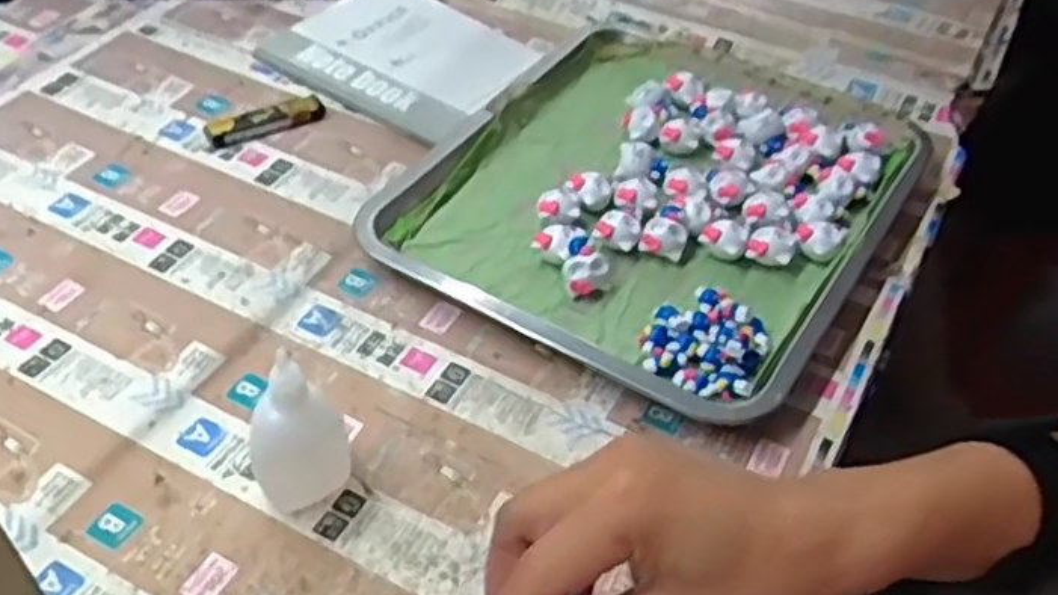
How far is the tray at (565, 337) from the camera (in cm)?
58.5
